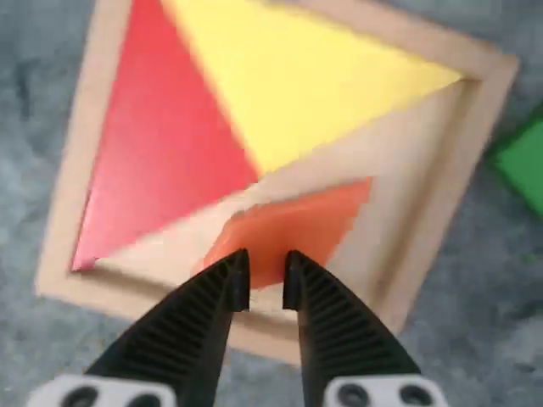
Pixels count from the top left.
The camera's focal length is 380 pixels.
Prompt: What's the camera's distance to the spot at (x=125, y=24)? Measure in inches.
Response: Roughly 4.4 inches from the viewpoint.

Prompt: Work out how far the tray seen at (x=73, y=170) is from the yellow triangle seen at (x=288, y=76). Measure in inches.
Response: Estimated: 2.9 inches.

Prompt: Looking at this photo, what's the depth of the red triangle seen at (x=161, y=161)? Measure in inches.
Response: That's 4.9 inches.

